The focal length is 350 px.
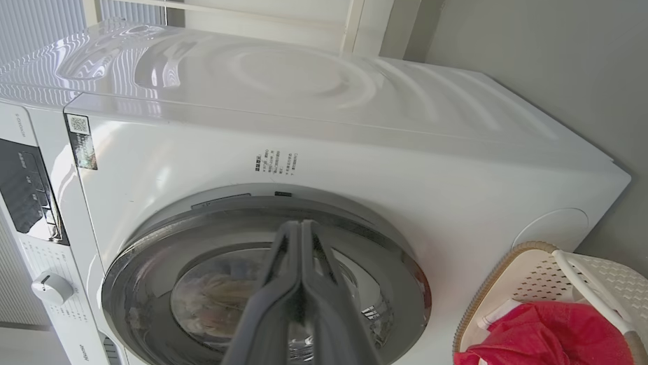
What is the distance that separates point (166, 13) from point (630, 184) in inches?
47.63

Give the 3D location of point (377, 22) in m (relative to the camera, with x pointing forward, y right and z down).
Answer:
(1.130, 0.173, -0.522)

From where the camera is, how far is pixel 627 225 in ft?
1.517

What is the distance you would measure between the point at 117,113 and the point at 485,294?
0.547 metres

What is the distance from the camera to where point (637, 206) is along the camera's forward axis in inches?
17.80

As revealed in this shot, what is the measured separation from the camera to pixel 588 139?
527 millimetres

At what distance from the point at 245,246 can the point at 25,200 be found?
291mm

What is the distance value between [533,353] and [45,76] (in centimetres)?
68.3

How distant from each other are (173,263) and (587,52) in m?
0.673

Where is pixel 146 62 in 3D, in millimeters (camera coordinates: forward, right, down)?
(483, -265, -180)

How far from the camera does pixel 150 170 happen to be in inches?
14.94

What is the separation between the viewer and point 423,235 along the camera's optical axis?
46.8cm

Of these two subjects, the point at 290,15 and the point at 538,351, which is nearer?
the point at 538,351

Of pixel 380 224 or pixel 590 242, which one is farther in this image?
pixel 590 242

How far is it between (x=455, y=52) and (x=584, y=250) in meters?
0.573

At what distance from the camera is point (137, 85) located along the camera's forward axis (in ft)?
1.358

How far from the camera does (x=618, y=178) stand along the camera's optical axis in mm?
441

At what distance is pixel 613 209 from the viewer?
48.1 cm

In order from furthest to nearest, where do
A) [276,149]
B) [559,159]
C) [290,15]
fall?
[290,15] → [559,159] → [276,149]

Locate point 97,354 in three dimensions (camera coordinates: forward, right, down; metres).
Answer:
(0.589, -0.414, 0.316)

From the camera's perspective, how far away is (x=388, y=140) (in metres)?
0.408

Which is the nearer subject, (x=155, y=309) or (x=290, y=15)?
(x=155, y=309)

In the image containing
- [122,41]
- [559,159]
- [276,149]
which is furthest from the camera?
[122,41]
